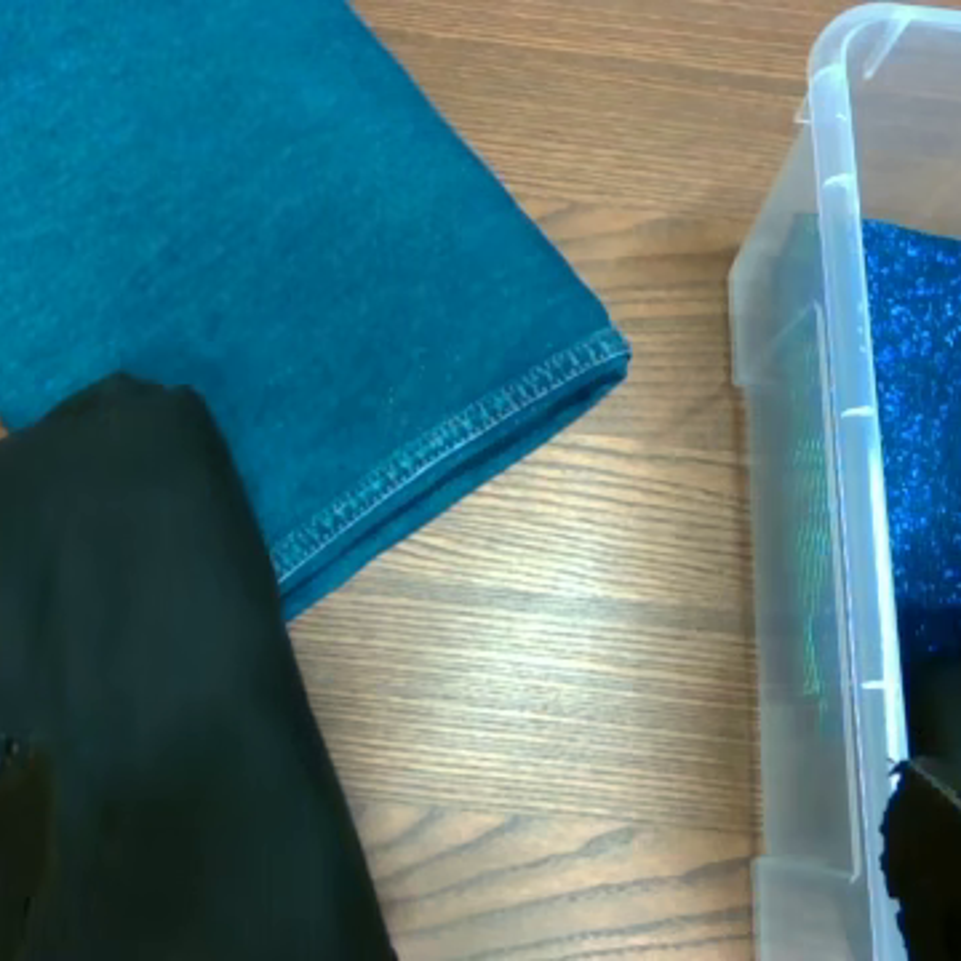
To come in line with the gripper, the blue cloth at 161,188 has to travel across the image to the right.
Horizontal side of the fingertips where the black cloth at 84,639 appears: left
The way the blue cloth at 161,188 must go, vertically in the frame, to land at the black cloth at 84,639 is down.
